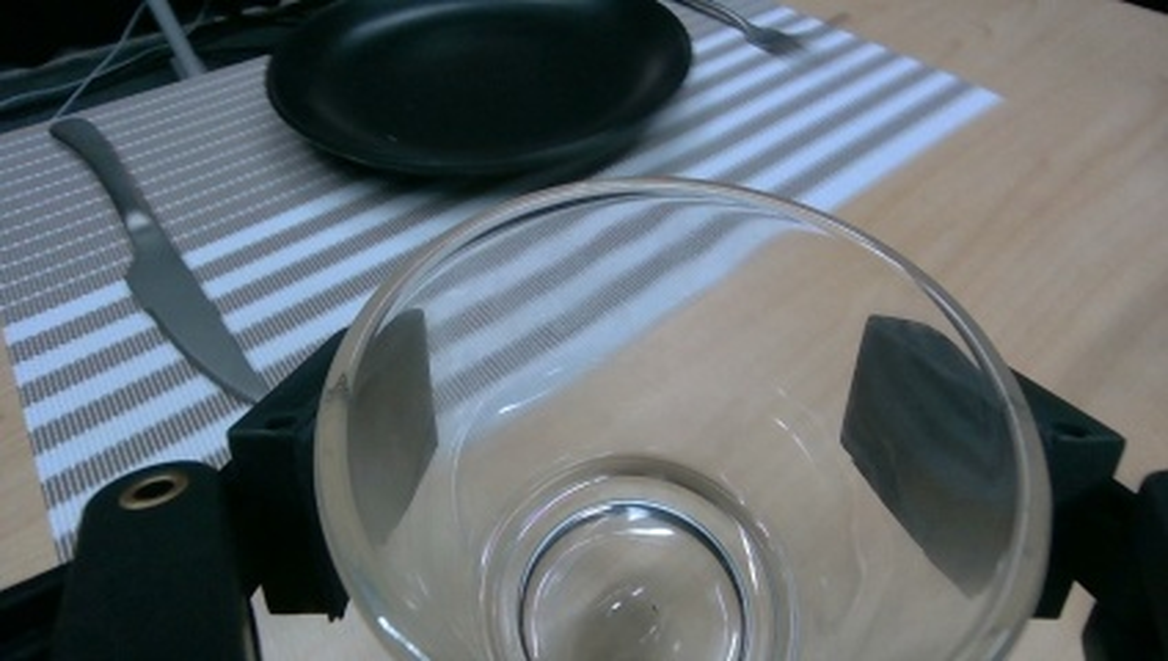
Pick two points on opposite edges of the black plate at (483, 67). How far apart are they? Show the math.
Physical size ≈ 19.3 cm
Edge pixels: (268, 89), (676, 89)
Size in the image = 676 - 268 = 408 px
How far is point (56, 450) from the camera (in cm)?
18.9
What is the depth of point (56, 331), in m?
0.219
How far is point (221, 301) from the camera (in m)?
0.228
